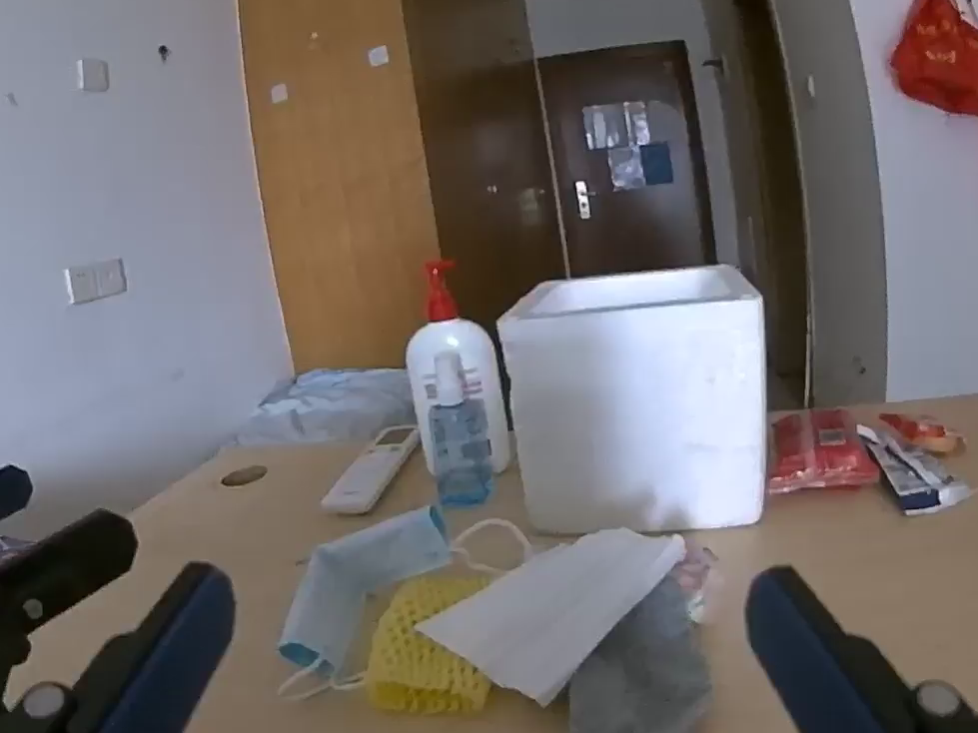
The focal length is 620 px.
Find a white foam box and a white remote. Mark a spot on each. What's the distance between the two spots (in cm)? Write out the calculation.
White foam box: pixel (634, 376), depth ~ 38.5 cm
White remote: pixel (363, 485), depth ~ 54.5 cm
Offset across the image ~ 22.8 cm
Depth offset = 54.5 - 38.5 = 16.0 cm
Total distance = sqrt(offset across the image**2 + depth offset**2) = sqrt(22.8**2 + 16.0**2) = 27.9 cm
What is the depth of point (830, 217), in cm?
178.0
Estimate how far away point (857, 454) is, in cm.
40.4
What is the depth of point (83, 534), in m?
0.130
